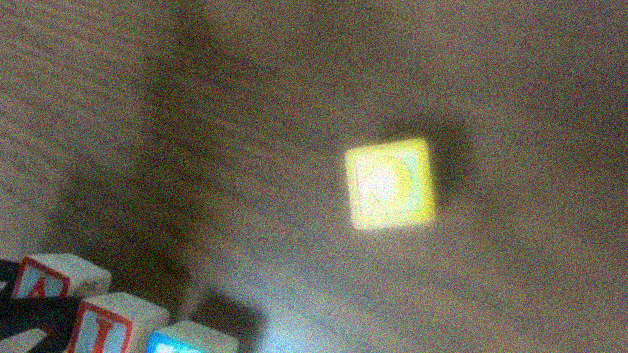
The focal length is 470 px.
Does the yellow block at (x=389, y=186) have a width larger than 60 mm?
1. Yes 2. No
2. No
